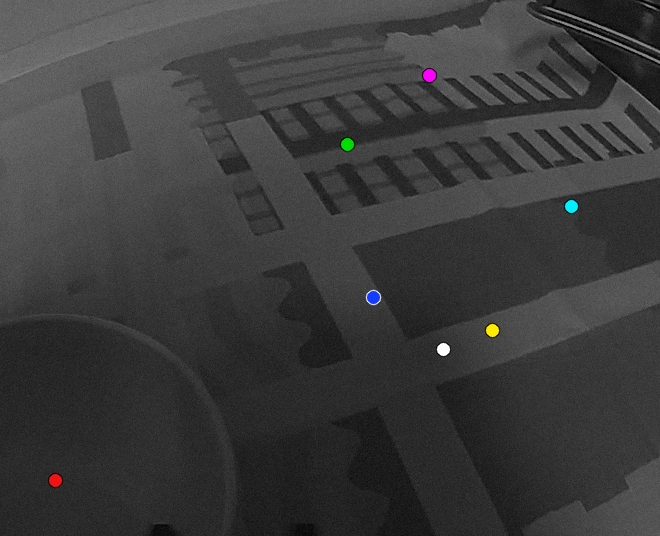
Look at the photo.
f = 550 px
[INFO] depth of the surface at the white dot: 22.8 cm
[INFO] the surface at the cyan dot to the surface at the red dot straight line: 29.0 cm
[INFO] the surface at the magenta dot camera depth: 39.9 cm
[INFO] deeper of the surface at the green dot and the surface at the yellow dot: the surface at the green dot
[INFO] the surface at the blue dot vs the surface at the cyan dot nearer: the surface at the blue dot
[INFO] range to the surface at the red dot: 15.5 cm
